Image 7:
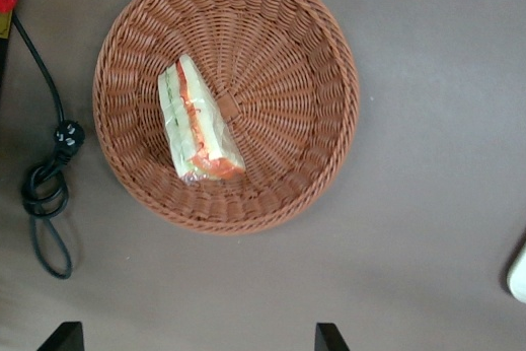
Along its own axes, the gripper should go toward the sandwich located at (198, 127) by 20 millimeters to the left and 87 millimeters up.
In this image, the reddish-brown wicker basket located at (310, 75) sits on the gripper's right.
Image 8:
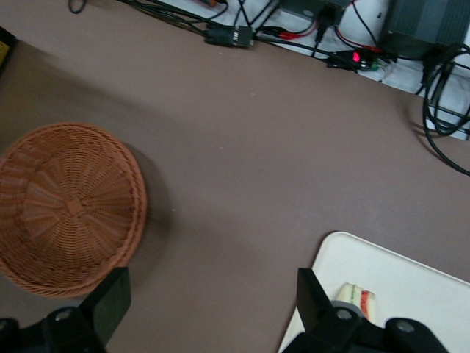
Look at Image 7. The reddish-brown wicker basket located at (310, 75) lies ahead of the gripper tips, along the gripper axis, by 321 millimeters.
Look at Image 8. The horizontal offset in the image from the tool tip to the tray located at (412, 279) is 304 millimeters to the right.
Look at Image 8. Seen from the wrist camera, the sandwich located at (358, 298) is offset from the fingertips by 210 millimeters to the right.
